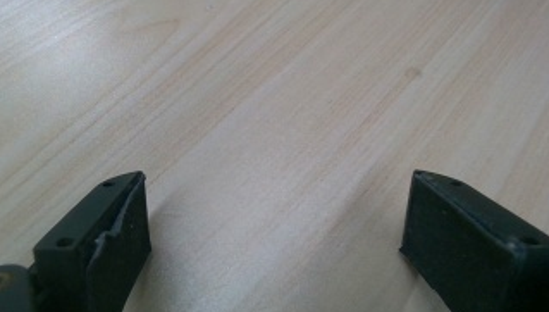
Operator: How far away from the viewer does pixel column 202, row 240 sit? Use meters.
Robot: 0.105 meters
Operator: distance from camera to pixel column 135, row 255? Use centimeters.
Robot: 7.8 centimeters
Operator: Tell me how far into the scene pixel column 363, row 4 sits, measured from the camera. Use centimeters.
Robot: 16.5 centimeters
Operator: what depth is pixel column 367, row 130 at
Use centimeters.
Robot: 13.0 centimeters
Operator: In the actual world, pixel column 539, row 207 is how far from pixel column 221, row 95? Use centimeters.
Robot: 10.7 centimeters
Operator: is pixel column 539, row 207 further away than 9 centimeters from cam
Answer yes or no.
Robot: yes
